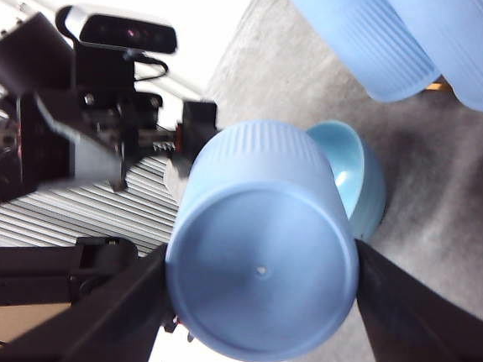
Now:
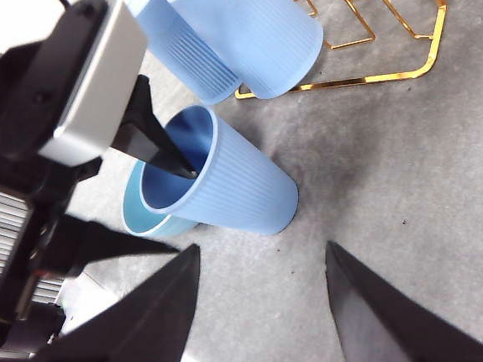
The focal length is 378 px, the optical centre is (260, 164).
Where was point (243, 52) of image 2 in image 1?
[473, 46]
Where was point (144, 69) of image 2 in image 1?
[288, 31]
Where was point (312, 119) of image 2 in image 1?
out of view
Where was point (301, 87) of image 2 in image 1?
out of view
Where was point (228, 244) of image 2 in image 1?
hidden
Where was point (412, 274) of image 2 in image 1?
out of view
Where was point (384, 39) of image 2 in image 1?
out of view
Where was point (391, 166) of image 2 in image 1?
out of view
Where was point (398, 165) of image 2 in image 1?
out of view
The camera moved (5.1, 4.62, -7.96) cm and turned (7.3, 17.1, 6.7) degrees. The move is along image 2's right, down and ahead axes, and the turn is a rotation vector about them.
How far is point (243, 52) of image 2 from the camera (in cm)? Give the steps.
In image 1: (473, 46)
Lens distortion: small
Corrected for the turn = (473, 46) rotated by (-7.3, -17.1, -6.7) degrees = (328, 92)
Parallax in x = 328 − 243 = 85 px
Pixels from centre = 328 − 260 = 68 px
Depth = (focal length × move right − pixels from centre × move ahead) / parallax = (378 × 5.1 − 68 × (-7.96)) / 85 = (1927.8 − (-541.28)) / 85 = 2469.08 / 85 = 29.0 cm
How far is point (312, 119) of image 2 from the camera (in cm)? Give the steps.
In image 1: out of view, so can't triangulate
Estimated depth ≈ 34.5 cm
